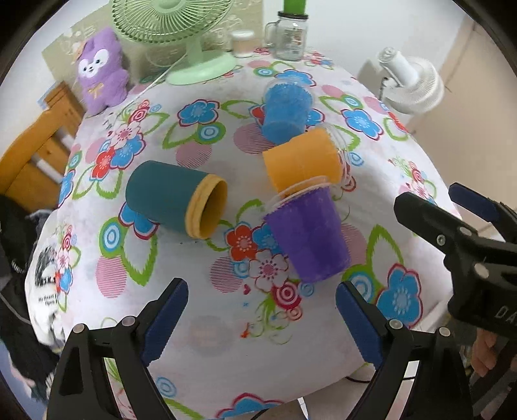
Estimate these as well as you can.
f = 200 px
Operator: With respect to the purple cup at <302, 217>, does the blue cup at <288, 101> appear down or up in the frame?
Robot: up
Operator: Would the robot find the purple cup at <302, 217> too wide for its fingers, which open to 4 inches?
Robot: no
